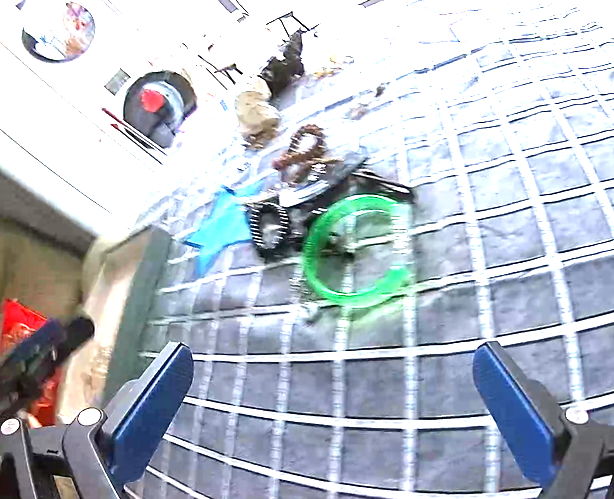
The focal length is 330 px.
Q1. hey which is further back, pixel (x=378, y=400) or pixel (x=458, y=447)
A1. Pixel (x=378, y=400)

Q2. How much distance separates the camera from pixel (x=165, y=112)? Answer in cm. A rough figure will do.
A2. Roughly 179 centimeters

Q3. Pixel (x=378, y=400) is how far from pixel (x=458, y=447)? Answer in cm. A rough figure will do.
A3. Roughly 5 centimeters

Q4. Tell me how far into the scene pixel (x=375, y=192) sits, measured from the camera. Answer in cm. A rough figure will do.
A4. Roughly 24 centimeters

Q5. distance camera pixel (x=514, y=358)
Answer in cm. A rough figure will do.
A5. Roughly 13 centimeters

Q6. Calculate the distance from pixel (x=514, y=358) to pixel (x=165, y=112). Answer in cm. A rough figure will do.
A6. Roughly 212 centimeters

